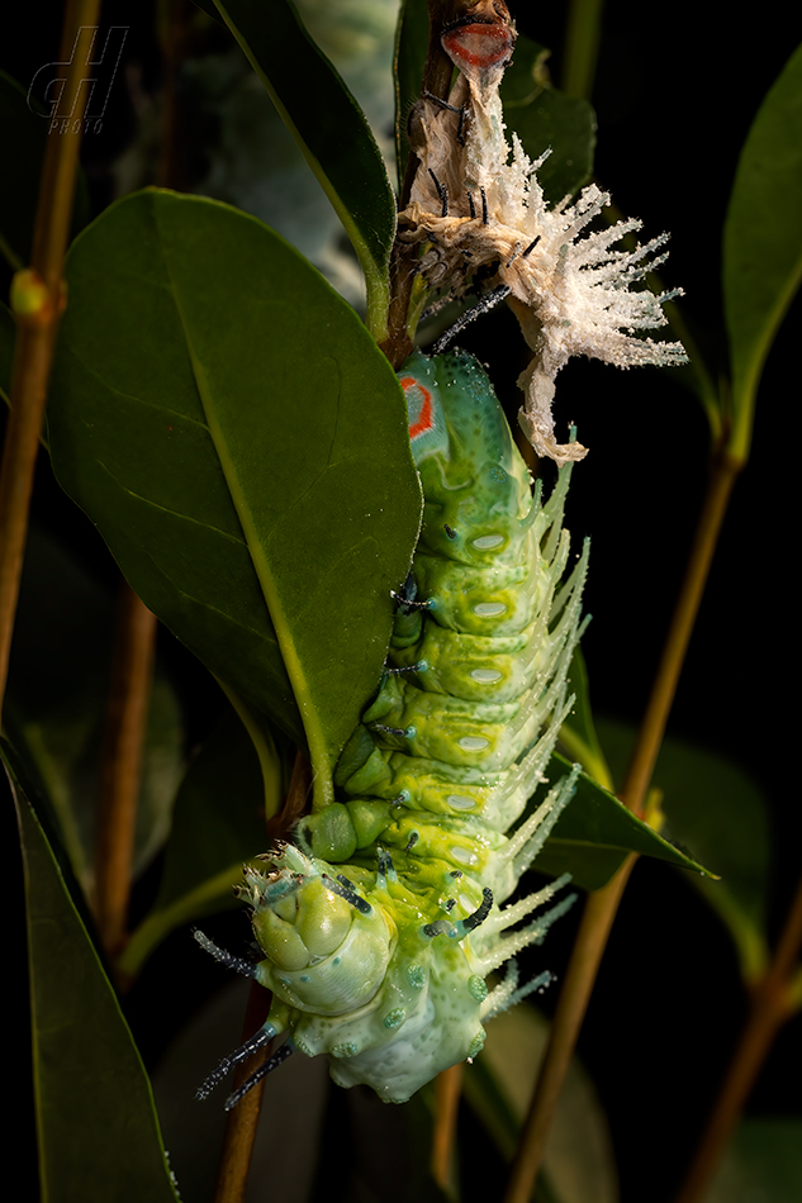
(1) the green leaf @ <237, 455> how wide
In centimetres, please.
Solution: 3.1 centimeters
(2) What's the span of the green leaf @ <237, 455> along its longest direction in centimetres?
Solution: 5.9 centimeters
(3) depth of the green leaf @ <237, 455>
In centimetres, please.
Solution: 14.0 centimeters
